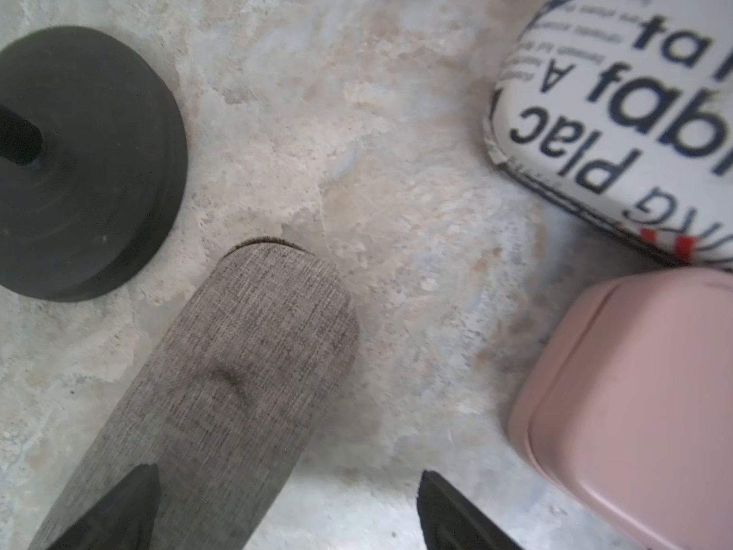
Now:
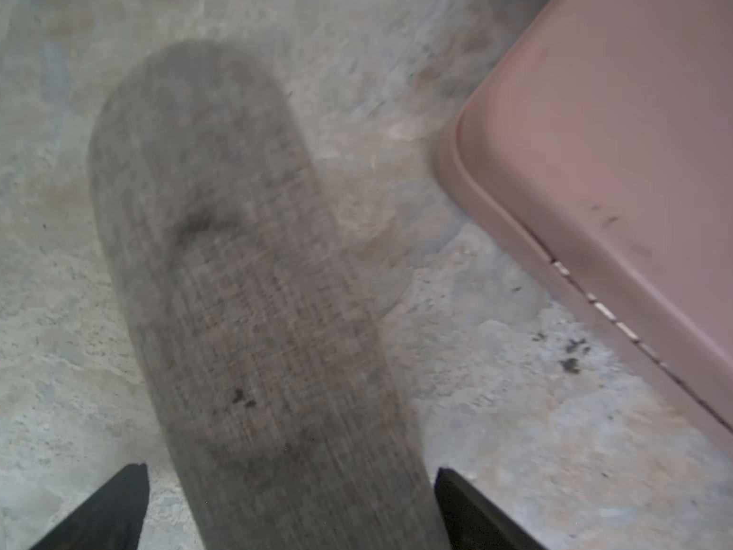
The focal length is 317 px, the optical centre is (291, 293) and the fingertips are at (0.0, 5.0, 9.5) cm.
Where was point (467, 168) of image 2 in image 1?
[536, 460]
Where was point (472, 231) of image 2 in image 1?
[558, 489]
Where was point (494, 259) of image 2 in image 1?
[585, 515]
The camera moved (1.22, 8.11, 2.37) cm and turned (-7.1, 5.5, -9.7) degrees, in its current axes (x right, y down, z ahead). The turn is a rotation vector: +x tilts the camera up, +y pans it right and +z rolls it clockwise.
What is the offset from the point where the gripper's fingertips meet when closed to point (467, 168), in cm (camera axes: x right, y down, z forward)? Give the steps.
Same point in image 1: (536, 460)
Lens distortion: small
With the camera's turn undone = (536, 460) rotated by (7.1, -5.5, 9.7) degrees = (454, 436)
Shift in y = 436 - 168 = 268 px
Pixels from centre = 436 - 293 = 143 px
Depth = (focal length · move down - pixels from centre · move ahead) / shift = (317 · 8.11 - 143 · 2.37) / 268 = (2570.87 - 338.91) / 268 = 2231.96 / 268 = 8.3 cm
Right of the camera ≈ 4.6 cm
Down from the camera ≈ -3.1 cm
From the fingertips = (right, down, depth) - fingertips = (4.6, -3.1, 8.3) - (0.0, 5.0, 9.5) = (4.6, -8.1, -1.2) cm
Between the fingers? no
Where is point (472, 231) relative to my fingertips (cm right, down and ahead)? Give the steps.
Same point in image 1: (558, 489)
Lens distortion: small
With the camera's turn undone = (558, 489) rotated by (7.1, -5.5, 9.7) degrees = (466, 462)
Shift in y = 462 - 231 = 231 px
Pixels from centre = 462 - 293 = 169 px
Depth = (focal length · move down - pixels from centre · move ahead) / shift = (317 · 8.11 - 169 · 2.37) / 231 = (2570.87 - 400.53) / 231 = 2170.34 / 231 = 9.4 cm
Right of the camera = (x - centre x) · depth / focal length = (472 - 291) · 9.4 / 317 = 5.4 cm
Down from the camera = (y - centre y) · depth / focal length = (231 - 293) · 9.4 / 317 = -1.8 cm
From the fingertips = (right, down, depth) - fingertips = (5.4, -1.8, 9.4) - (0.0, 5.0, 9.5) = (5.4, -6.8, -0.1) cm
Between the fingers? no
